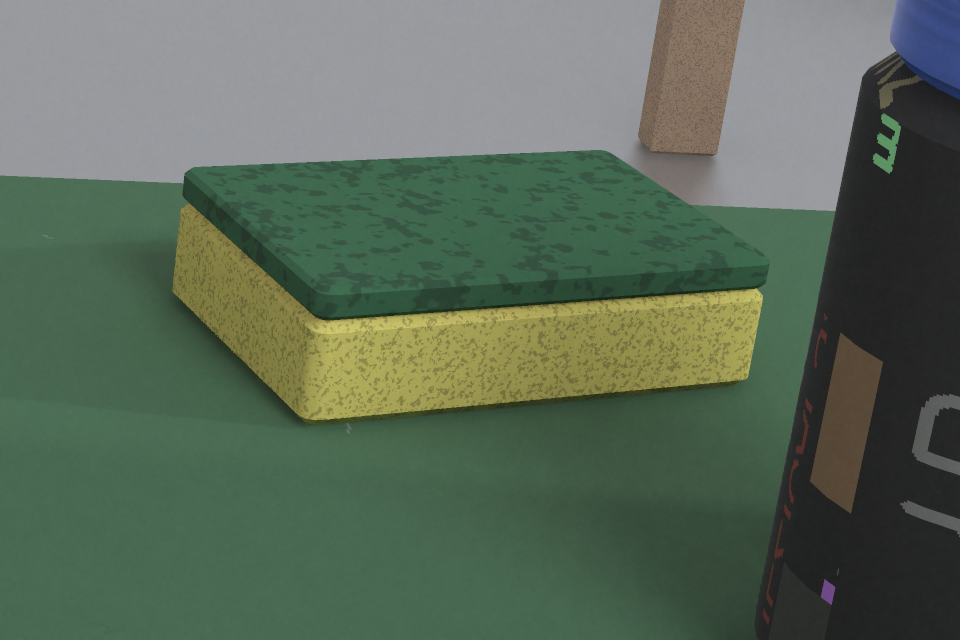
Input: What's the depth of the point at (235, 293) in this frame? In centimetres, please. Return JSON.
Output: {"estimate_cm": 47.6}
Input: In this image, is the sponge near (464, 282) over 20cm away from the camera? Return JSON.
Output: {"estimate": true}
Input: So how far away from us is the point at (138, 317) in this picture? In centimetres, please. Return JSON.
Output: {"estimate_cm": 49.2}
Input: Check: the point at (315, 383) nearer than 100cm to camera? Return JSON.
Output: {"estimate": true}
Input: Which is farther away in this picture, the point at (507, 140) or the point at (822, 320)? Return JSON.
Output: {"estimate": "point at (507, 140)"}
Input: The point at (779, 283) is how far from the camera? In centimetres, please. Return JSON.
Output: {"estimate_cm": 55.6}
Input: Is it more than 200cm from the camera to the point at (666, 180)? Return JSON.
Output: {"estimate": true}
